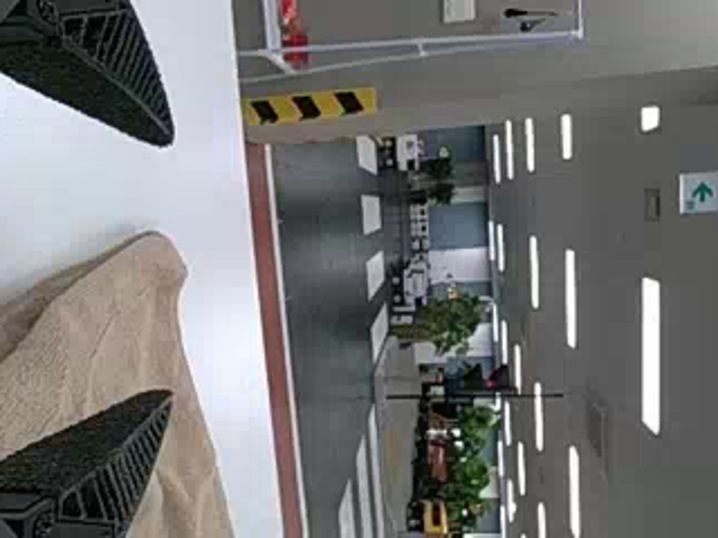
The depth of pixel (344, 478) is 4.65 m.
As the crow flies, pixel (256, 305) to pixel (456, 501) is 9.92 m.
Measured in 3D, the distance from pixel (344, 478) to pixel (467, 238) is 5.41 m.
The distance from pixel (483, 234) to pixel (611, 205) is 4.14 m.
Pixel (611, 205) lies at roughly 4.71 m from the camera.
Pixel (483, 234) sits 8.85 m from the camera.
